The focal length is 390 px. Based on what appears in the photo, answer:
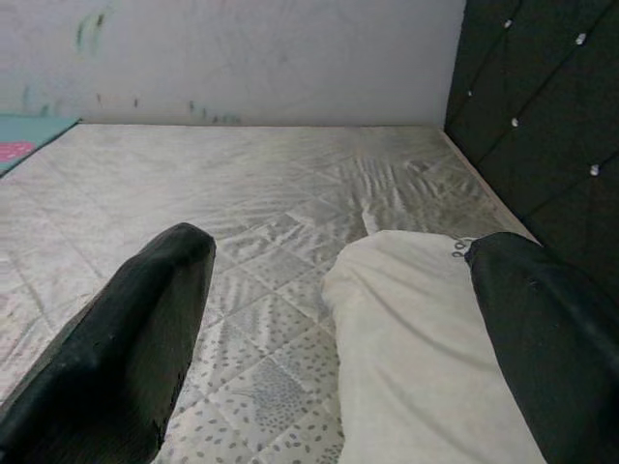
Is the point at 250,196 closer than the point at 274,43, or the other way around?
the point at 250,196

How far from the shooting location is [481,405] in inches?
13.02

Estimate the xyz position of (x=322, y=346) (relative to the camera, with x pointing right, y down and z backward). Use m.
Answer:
(0.019, 0.173, -0.584)

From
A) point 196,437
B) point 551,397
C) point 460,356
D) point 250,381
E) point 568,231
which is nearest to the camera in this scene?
point 551,397

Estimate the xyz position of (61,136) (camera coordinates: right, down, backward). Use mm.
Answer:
(-791, -297, -1255)

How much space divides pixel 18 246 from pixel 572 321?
3.097 feet

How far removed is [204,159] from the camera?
44.09 inches

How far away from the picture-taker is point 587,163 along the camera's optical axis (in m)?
0.66

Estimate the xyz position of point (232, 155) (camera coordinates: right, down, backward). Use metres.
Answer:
(-0.223, -0.215, -1.139)

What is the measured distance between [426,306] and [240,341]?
0.29 meters

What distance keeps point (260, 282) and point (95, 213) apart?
17.86 inches

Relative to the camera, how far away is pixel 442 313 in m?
0.42

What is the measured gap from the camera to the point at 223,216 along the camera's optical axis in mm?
874

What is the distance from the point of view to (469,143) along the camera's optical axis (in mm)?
1094

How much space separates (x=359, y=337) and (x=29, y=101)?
4.845 feet

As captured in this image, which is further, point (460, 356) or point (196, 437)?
point (196, 437)

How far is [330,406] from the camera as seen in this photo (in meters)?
0.51

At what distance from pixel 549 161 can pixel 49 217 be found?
3.433 feet

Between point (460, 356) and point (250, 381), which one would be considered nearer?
point (460, 356)

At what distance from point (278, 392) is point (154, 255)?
489mm

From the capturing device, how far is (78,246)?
778mm

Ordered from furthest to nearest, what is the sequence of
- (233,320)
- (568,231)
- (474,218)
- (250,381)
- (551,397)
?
(474,218) > (568,231) > (233,320) > (250,381) > (551,397)

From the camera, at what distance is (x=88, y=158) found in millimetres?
1126
